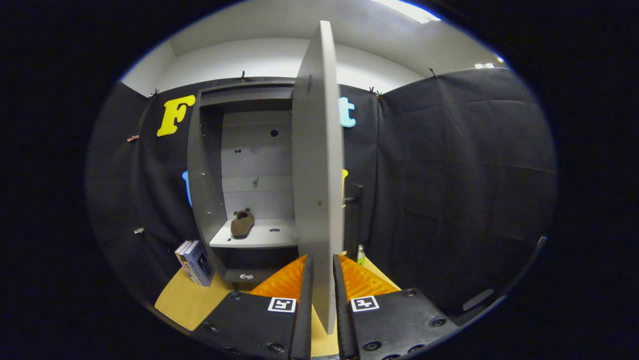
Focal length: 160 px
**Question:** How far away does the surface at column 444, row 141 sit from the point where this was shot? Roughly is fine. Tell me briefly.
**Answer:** About 0.68 m from the camera.

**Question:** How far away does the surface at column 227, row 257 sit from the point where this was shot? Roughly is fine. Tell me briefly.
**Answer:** About 0.58 m from the camera.

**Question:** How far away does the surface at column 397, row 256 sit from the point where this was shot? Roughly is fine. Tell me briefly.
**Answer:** About 0.99 m from the camera.

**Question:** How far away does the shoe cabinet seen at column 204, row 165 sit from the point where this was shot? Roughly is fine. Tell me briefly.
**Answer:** About 0.47 m from the camera.

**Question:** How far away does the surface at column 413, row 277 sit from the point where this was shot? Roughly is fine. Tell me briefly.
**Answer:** About 0.81 m from the camera.

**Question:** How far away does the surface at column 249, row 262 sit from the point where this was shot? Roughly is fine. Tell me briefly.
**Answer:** About 0.61 m from the camera.

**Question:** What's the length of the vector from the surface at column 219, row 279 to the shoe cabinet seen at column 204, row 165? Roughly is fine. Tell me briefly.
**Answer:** It comes to 0.64 m.

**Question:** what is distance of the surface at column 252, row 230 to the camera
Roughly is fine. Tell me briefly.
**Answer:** That's 0.58 m.

